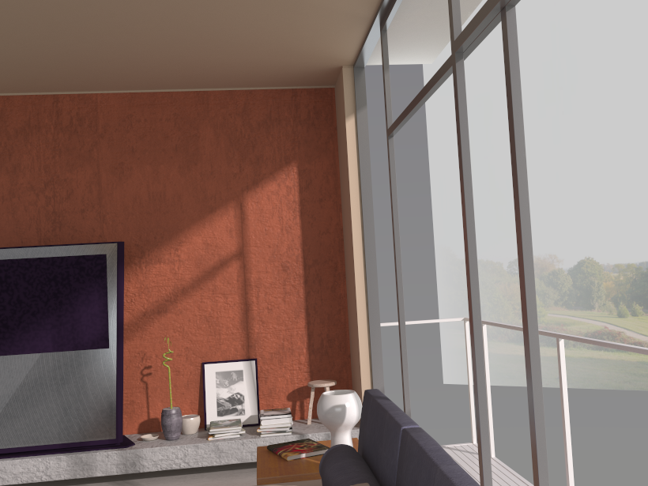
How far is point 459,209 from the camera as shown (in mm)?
23133

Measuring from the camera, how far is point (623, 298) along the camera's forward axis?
66.3 feet

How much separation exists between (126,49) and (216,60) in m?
0.67

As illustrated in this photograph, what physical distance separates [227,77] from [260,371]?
8.11 ft

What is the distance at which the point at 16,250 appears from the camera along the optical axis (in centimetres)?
550

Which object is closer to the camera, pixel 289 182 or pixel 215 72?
pixel 215 72

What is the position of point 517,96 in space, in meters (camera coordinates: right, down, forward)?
(0.67, -0.50, 2.39)

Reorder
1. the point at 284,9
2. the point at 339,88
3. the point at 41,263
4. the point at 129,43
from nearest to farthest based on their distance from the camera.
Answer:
1. the point at 284,9
2. the point at 129,43
3. the point at 41,263
4. the point at 339,88

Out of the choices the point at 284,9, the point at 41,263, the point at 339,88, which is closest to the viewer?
the point at 284,9

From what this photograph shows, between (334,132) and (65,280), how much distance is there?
254 centimetres

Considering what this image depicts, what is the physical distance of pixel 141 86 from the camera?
593cm

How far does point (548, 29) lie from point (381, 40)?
18842 mm

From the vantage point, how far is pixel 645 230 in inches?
783

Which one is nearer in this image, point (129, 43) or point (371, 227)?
point (129, 43)

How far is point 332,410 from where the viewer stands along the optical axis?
334cm

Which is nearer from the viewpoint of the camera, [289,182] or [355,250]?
[355,250]

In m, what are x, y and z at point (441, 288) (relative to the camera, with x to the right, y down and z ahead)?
(3.96, 1.55, 23.48)

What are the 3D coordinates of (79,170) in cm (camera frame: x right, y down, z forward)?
(-205, -61, 596)

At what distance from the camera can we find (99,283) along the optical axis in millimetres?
5520

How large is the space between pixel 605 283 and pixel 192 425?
17541 millimetres

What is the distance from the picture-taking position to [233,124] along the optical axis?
610 cm

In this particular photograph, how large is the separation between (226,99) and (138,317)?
2.00m

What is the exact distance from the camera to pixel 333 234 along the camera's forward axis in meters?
6.13
